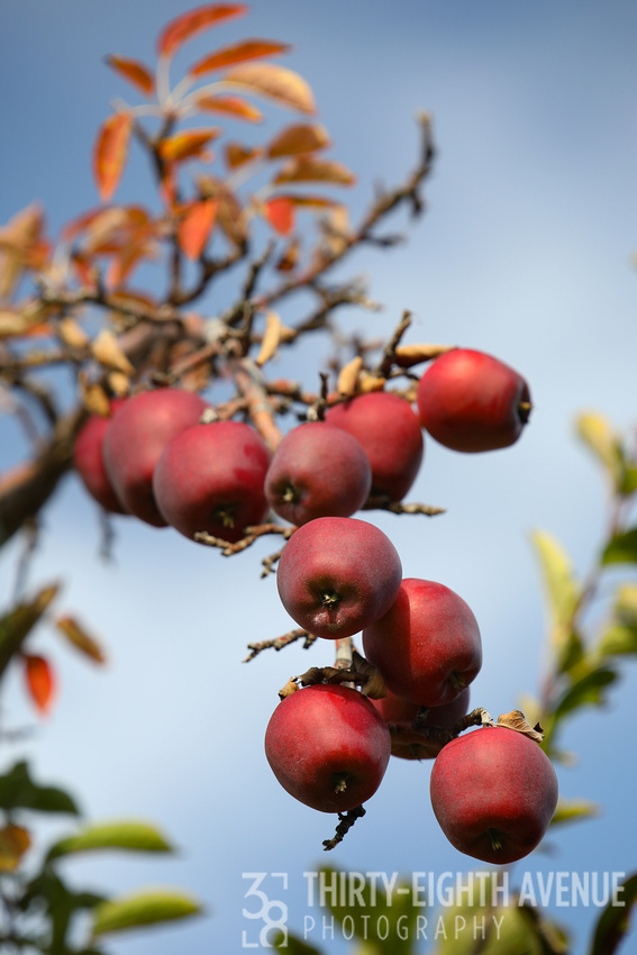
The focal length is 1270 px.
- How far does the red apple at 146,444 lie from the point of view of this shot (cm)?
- 66.9 cm
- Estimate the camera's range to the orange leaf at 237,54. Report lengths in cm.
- 96.1 cm
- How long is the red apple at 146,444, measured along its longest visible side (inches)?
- 2.6 in
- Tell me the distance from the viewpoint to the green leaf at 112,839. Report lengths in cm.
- 90.1 cm
